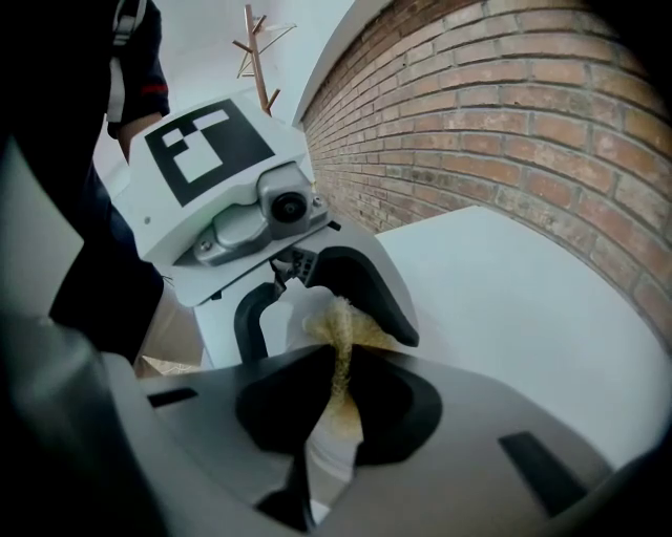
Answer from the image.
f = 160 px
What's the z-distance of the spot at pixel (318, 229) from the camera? Looks like 11cm.
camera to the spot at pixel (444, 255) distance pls 21cm from the camera.
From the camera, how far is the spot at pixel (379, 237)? Around 27cm.
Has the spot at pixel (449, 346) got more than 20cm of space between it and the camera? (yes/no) no
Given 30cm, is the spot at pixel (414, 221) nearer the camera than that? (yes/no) no
